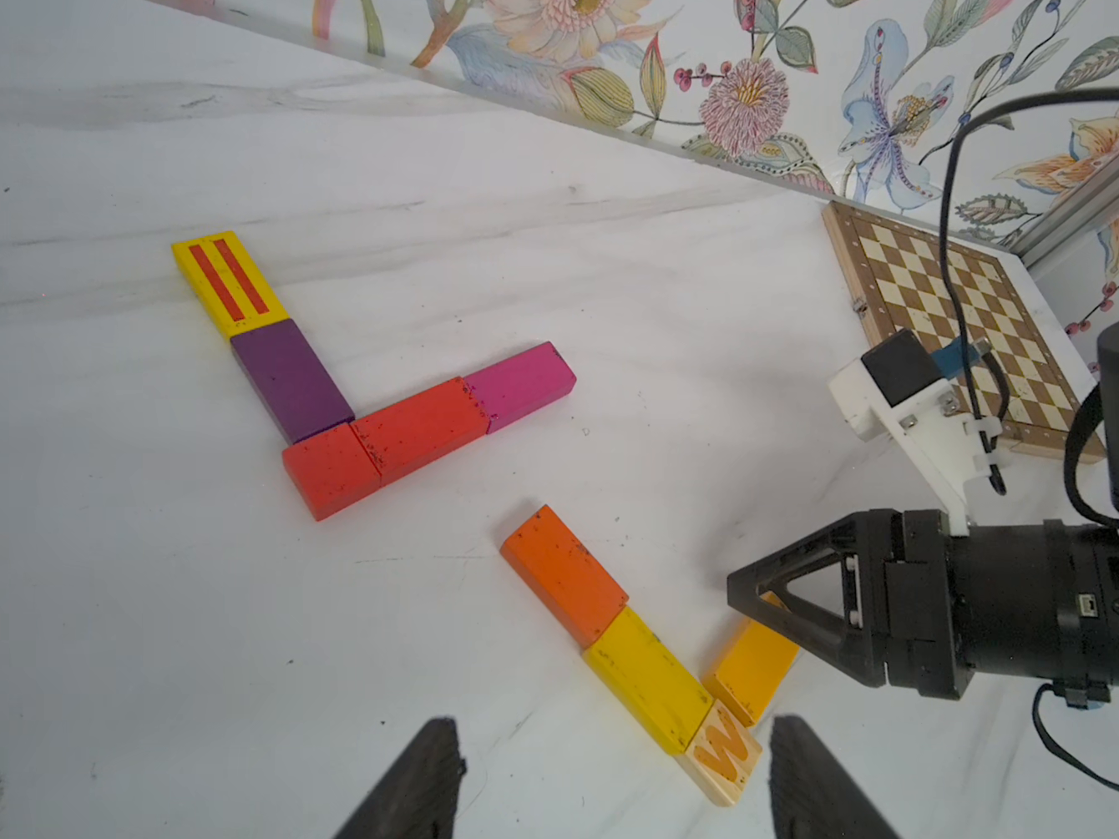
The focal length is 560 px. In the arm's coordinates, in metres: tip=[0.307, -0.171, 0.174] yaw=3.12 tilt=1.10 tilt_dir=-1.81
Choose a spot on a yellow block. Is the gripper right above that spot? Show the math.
Yellow block: at (632, 660)
Where the gripper would land: (463, 798)
Offset right in the picture: about 0.067 m
Offset up in the picture: about 0.050 m
Picture right, in the arm's axes = (cos(yaw), sin(yaw)) = (cos(3.12), sin(3.12)) = (-1.000, 0.022)
Picture up, in the arm's axes = (-sin(yaw), cos(yaw)) = (-0.022, -1.000)
Move = offset right * picture right + offset up * picture up = 0.067 * (-1.000, 0.022) + 0.050 * (-0.022, -1.000) = (-0.068, -0.049) m
New position = tip + move = (0.307, -0.171) + (-0.068, -0.049) = (0.239, -0.220) m
Length of the move = sqrt((-0.068)^2 + (-0.049)^2) = 0.084 m
Lined up (within 0.02 m)? 0.084 >= 0.02, so no
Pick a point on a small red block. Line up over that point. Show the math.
Small red block: at (331, 469)
Where the gripper would land: (463, 798)
Offset right in the picture: about -0.075 m
Offset up in the picture: about 0.113 m
Picture right, in the arm's axes = (cos(yaw), sin(yaw)) = (cos(3.12), sin(3.12)) = (-1.000, 0.022)
Picture up, in the arm's axes = (-sin(yaw), cos(yaw)) = (-0.022, -1.000)
Move = offset right * picture right + offset up * picture up = -0.075 * (-1.000, 0.022) + 0.113 * (-0.022, -1.000) = (0.073, -0.115) m
New position = tip + move = (0.307, -0.171) + (0.073, -0.115) = (0.380, -0.286) m
Length of the move = sqrt(0.073^2 + (-0.115)^2) = 0.136 m
Lined up before moving (within 0.02 m)? 0.136 >= 0.02, so no
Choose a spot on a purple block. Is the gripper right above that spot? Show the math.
Purple block: at (303, 399)
Where the gripper would land: (463, 798)
Offset right in the picture: about -0.095 m
Offset up in the picture: about 0.145 m
Picture right, in the arm's axes = (cos(yaw), sin(yaw)) = (cos(3.12), sin(3.12)) = (-1.000, 0.022)
Picture up, in the arm's axes = (-sin(yaw), cos(yaw)) = (-0.022, -1.000)
Move = offset right * picture right + offset up * picture up = -0.095 * (-1.000, 0.022) + 0.145 * (-0.022, -1.000) = (0.092, -0.147) m
New position = tip + move = (0.307, -0.171) + (0.092, -0.147) = (0.399, -0.318) m
Length of the move = sqrt(0.092^2 + (-0.147)^2) = 0.173 m
Lined up (within 0.02 m)? 0.173 >= 0.02, so no
